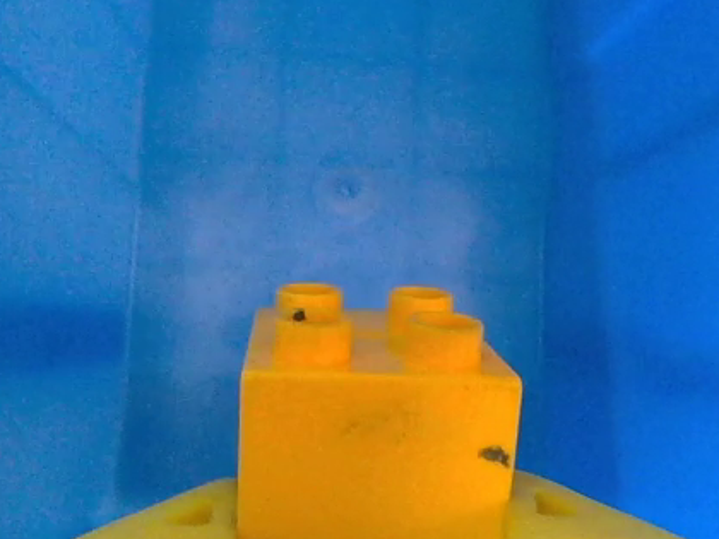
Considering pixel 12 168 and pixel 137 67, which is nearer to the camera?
pixel 12 168

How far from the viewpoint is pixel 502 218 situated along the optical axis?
0.209 meters

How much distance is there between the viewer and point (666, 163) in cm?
14.8

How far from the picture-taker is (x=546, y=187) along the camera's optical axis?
0.693ft

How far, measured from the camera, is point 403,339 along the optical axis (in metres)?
0.080

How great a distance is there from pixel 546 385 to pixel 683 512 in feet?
0.231

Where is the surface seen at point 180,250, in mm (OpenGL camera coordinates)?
(-53, 6, -199)

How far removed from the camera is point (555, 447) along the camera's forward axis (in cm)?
19.7

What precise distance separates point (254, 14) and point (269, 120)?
0.034m

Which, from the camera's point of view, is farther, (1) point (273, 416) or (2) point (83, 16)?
(2) point (83, 16)

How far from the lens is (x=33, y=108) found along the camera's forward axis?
0.127 m

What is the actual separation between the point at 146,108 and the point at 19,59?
0.081 m

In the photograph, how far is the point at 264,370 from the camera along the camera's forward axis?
2.79 inches

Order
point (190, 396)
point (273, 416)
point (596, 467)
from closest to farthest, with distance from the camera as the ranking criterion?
point (273, 416)
point (596, 467)
point (190, 396)

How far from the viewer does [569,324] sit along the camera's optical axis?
0.192 m

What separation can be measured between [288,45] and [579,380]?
0.131 meters

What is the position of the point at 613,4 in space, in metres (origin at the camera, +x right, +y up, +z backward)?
(0.067, 0.070, -0.176)

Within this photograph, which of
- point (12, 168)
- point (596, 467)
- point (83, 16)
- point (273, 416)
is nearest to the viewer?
point (273, 416)

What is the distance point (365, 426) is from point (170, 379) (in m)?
0.137

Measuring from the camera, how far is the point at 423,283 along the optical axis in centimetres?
20.5

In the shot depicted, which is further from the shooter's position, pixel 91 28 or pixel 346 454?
pixel 91 28

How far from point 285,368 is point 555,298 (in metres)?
0.146

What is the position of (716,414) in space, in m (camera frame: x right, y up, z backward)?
(0.067, -0.027, -0.126)
